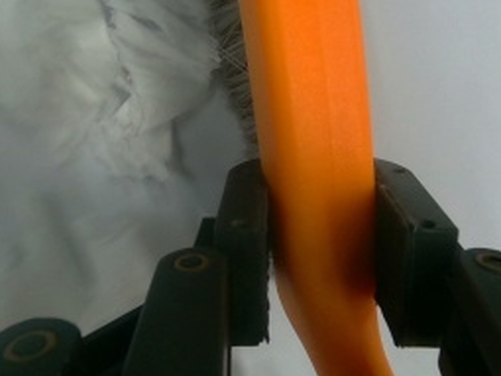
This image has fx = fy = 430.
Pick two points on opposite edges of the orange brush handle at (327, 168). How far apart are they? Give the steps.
Real span ≈ 2.2 cm
Opposite edges: (267, 177), (372, 162)
Apparent span = √((372 - 267)² + (177 - 162)²) = 106 px
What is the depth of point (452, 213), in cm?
18.4
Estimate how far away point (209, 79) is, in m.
0.146
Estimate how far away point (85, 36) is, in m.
0.133
